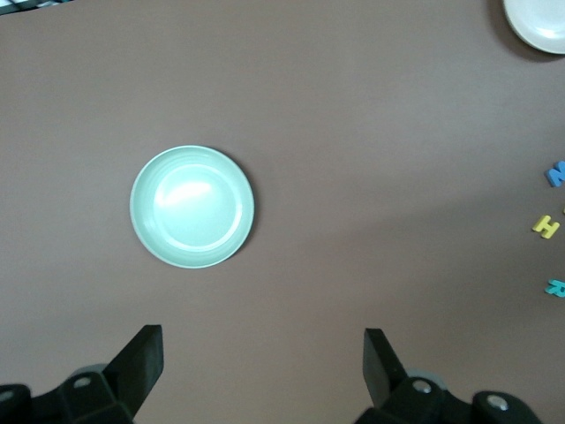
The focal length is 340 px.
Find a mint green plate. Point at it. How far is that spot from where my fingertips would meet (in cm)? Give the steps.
Where the fingertips would meet: pixel (263, 345), depth ~ 16.4 cm
Mint green plate: pixel (191, 200), depth ~ 57.4 cm
Forward = object depth - fingertip depth = 57.4 - 16.4 = 41.0 cm
Right of the fingertips ~ -14.7 cm
Down from the fingertips ~ -8.7 cm
Straight-line distance = sqrt(forward**2 + right**2 + down**2) = sqrt(41.0**2 + (-14.7)**2 + (-8.7)**2) = 44.4 cm
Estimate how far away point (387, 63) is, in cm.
55.5
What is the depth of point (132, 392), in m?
0.122
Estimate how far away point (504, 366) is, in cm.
61.1
